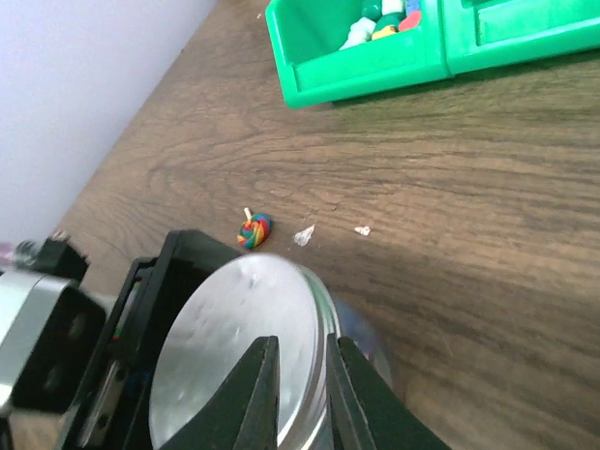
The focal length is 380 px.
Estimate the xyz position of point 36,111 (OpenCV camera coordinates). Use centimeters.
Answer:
(-41.2, -17.7, 57.7)

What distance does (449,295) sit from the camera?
16.7 cm

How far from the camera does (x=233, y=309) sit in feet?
0.475

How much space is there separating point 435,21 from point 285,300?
6.22 inches

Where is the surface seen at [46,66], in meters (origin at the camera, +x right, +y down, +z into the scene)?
(-0.396, -0.248, 0.578)

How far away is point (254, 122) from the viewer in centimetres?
35.7

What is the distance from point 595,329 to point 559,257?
1.14 inches

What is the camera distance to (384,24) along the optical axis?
0.280m

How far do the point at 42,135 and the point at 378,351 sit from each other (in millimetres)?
642

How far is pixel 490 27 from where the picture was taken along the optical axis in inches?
6.94

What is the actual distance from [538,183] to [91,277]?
1.355 ft

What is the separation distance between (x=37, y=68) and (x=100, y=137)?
0.432 feet

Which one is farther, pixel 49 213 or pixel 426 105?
pixel 49 213

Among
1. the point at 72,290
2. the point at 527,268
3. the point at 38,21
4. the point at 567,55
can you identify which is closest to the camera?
the point at 72,290

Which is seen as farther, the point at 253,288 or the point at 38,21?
the point at 38,21

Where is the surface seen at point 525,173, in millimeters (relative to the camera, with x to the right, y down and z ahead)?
(104, -24, 174)

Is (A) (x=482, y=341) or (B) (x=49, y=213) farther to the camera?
(B) (x=49, y=213)

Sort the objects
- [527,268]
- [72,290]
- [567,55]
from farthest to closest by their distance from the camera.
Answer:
[567,55]
[527,268]
[72,290]

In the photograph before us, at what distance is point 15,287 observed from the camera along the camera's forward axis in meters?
0.122

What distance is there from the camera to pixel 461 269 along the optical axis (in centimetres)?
16.9

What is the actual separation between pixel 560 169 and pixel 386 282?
0.091m

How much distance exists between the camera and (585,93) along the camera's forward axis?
176mm

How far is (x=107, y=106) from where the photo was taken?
64.5 centimetres
